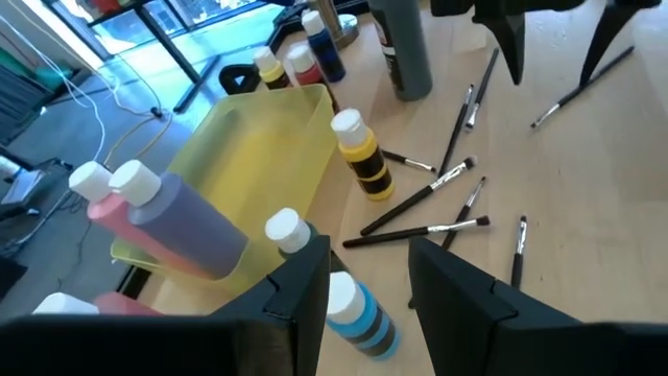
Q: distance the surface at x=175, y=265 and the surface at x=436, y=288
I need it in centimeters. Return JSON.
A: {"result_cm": 28.2}
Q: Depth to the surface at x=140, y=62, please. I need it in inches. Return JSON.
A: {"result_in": 152.7}
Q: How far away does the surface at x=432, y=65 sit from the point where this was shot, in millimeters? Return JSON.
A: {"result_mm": 456}
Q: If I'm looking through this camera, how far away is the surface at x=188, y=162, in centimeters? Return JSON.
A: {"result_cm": 44.4}
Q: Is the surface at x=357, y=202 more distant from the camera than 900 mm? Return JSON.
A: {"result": false}
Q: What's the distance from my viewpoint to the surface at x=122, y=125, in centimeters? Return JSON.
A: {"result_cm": 294.9}
